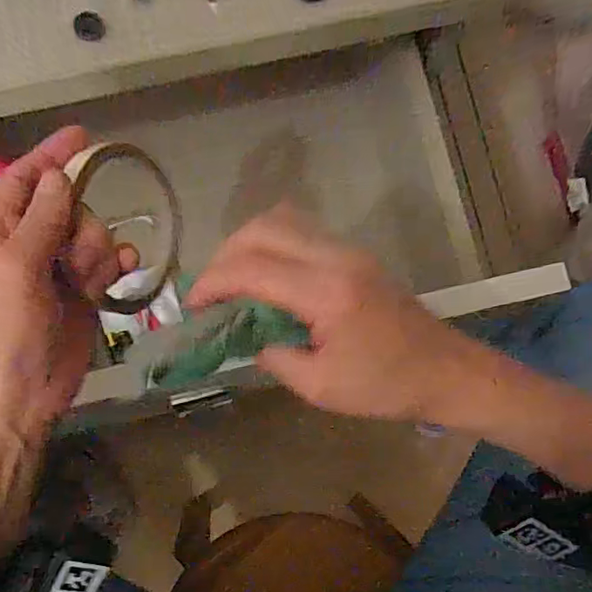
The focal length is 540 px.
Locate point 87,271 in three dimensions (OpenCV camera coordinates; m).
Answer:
(-0.101, -0.010, 0.259)

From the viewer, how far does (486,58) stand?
83.5cm

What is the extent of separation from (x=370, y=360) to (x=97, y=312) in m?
0.136

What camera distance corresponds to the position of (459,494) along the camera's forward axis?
11.63 inches

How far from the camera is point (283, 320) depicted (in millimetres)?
235

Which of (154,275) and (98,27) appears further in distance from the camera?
(98,27)

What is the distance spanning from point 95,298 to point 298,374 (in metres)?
0.108

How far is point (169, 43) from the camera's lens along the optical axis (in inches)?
14.22

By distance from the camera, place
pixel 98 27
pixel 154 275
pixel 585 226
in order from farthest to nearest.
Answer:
pixel 585 226 → pixel 98 27 → pixel 154 275

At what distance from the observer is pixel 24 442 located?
235 mm

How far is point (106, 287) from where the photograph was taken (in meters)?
0.269

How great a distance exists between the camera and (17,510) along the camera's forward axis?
235 mm

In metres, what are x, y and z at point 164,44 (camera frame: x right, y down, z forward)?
(-0.083, -0.151, 0.360)

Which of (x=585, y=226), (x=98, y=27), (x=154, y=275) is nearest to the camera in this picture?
(x=154, y=275)

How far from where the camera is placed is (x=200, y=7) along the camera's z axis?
1.174 ft

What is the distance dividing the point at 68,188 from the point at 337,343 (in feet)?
0.470

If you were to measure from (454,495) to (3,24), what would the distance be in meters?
0.381

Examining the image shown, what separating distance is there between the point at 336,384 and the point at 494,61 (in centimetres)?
73.4

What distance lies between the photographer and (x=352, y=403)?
24.3cm

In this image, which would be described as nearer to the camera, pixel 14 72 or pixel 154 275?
pixel 154 275

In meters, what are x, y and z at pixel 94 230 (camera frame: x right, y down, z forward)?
(-0.098, -0.029, 0.265)

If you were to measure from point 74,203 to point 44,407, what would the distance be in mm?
97
